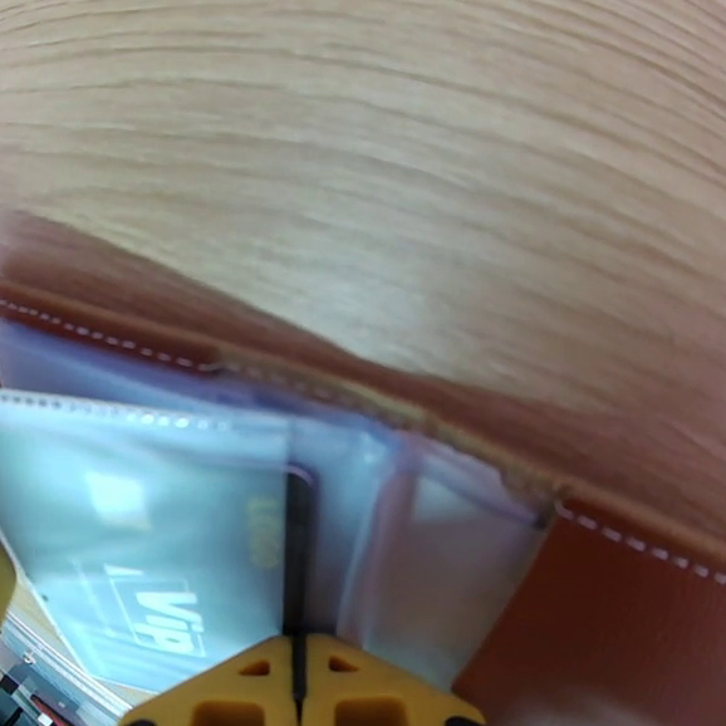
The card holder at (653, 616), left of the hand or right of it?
right
